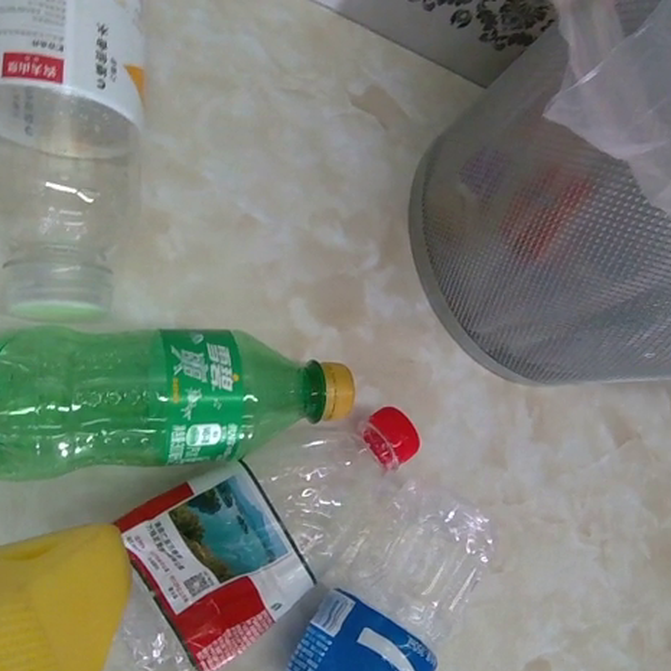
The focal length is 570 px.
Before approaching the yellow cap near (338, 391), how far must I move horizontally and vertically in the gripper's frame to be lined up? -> Aligning the claw with the yellow cap near (338, 391) in the gripper's own frame takes 36 mm to the left and 72 mm down.
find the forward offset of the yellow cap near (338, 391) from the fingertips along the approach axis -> Projected onto the approach axis, the distance from the fingertips to the yellow cap near (338, 391) comes to 178 mm.
